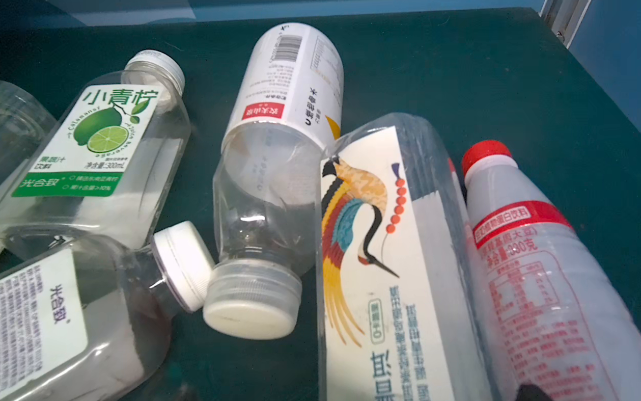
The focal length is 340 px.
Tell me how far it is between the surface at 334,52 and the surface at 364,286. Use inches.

6.7 inches

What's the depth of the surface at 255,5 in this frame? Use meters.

0.374 meters

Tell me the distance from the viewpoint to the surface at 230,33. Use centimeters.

36.7 centimeters

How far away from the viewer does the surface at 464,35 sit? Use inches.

13.4 inches

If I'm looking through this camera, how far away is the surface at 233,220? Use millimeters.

172 millimeters

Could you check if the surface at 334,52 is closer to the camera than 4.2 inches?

No

